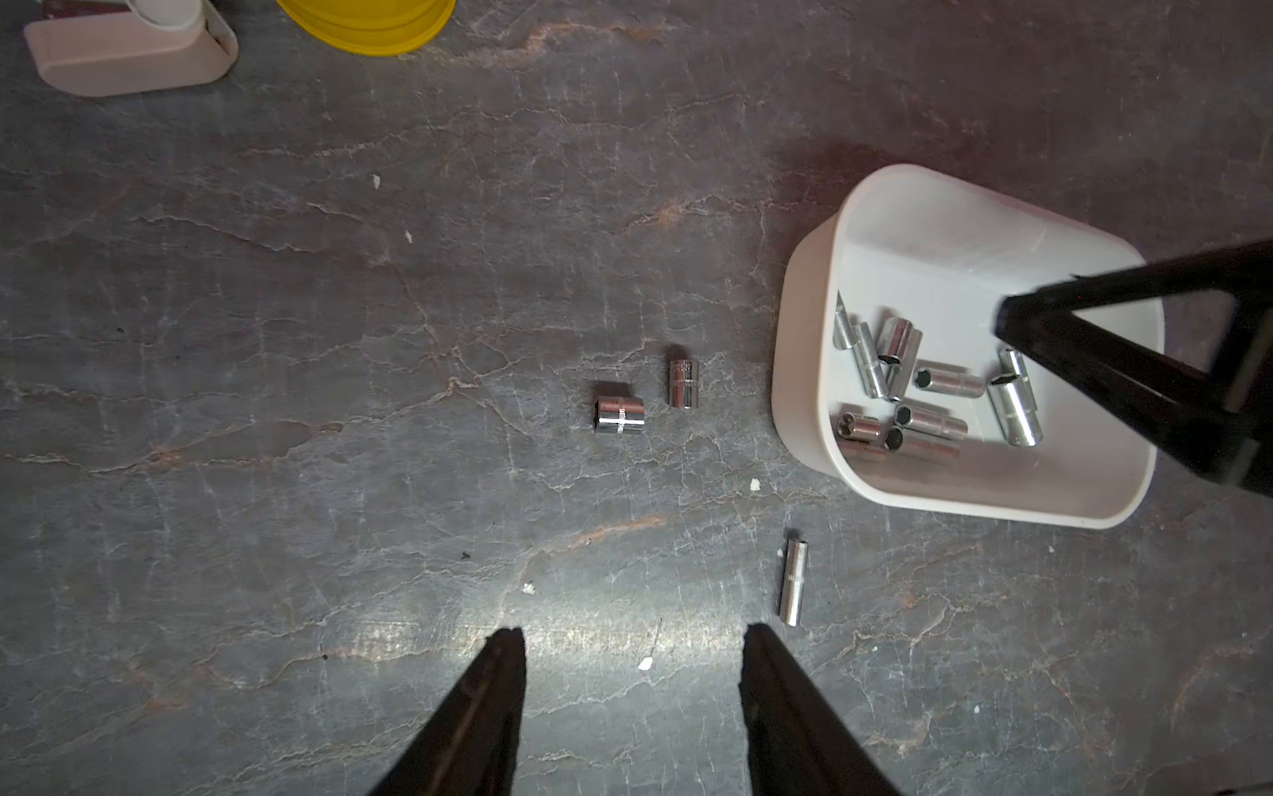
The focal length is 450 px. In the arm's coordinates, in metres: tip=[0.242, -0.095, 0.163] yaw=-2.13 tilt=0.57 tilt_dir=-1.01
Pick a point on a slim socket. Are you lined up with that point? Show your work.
Slim socket: at (797, 548)
Spot straight below the gripper: (556, 505)
Offset right in the picture ≈ 0.149 m
Offset up in the picture ≈ -0.033 m
Picture right, in the arm's axes = (cos(yaw), sin(yaw)) = (cos(-2.13), sin(-2.13)) = (-0.531, -0.848)
Picture up, in the arm's axes = (-sin(yaw), cos(yaw)) = (0.848, -0.531)
Move = offset right × picture right + offset up × picture up = 0.149 × (-0.531, -0.848) + (-0.033) × (0.848, -0.531) = (-0.107, -0.109) m
Goal = tip + move = (0.242, -0.095) + (-0.107, -0.109) = (0.135, -0.204) m
Distance to move = √((-0.107)² + (-0.109)²) = 0.153 m
Lined up (within 0.02 m)? 0.153 ≥ 0.02, so no
